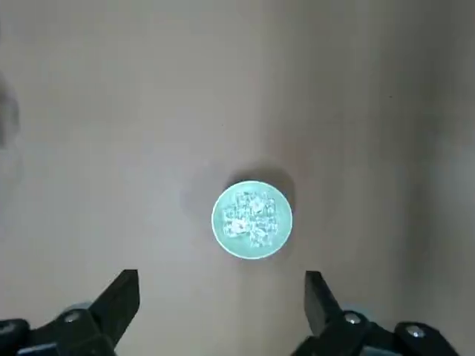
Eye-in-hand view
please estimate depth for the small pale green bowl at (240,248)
19.9 in
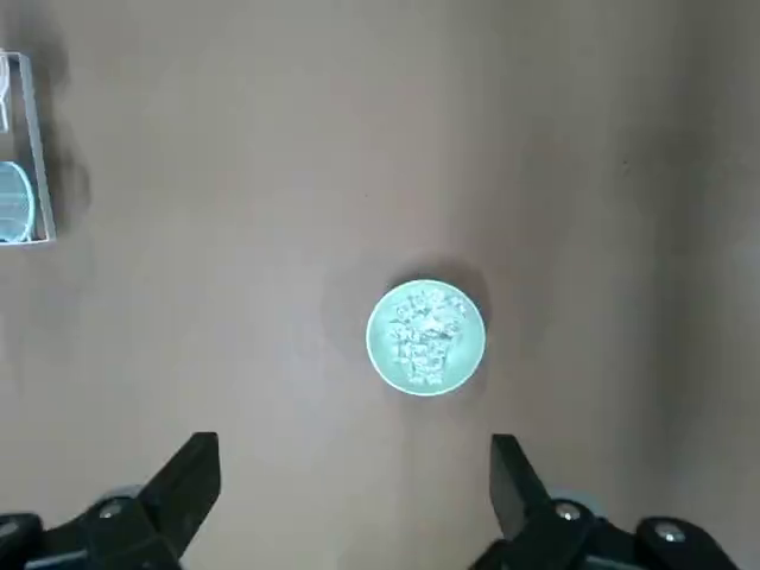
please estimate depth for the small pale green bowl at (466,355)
21.9 in
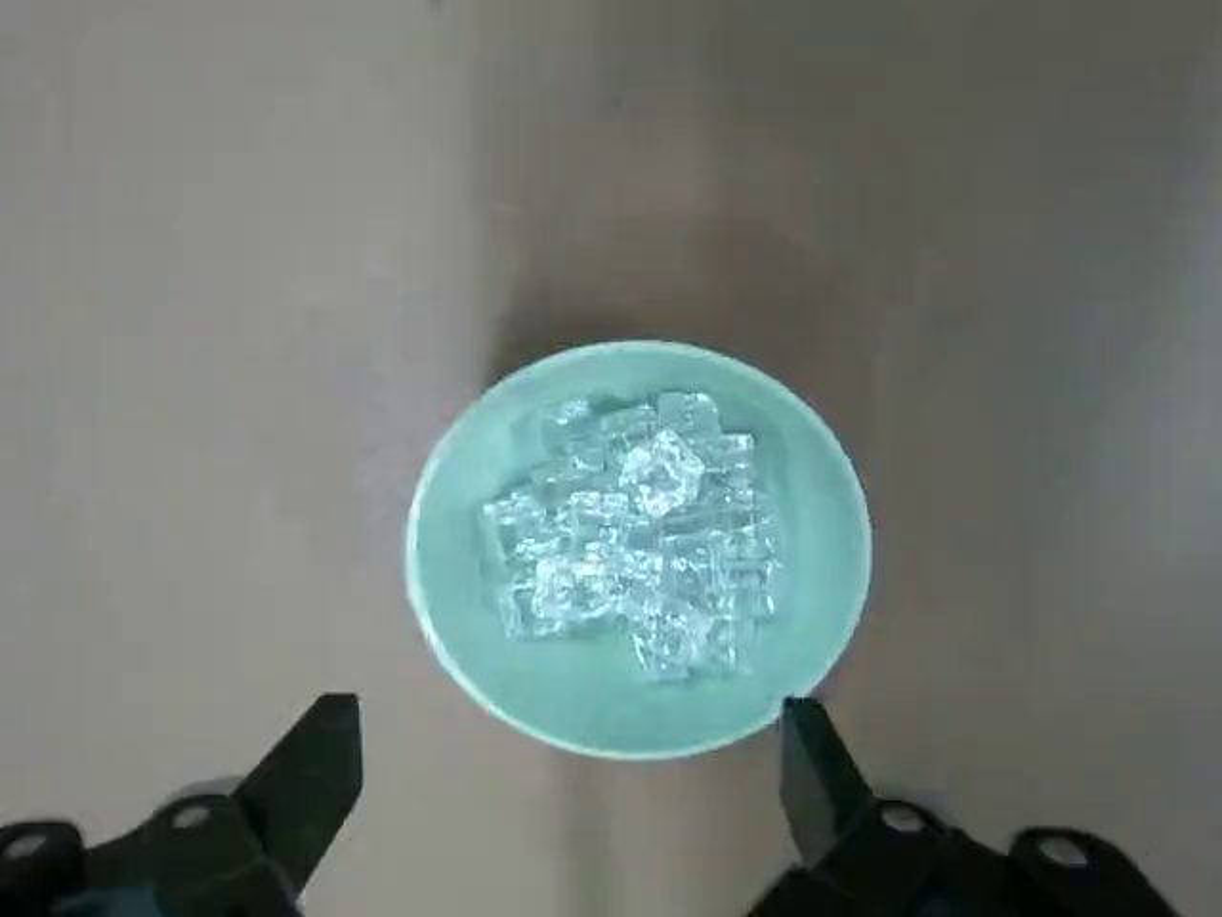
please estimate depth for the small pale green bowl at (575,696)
9.9 in
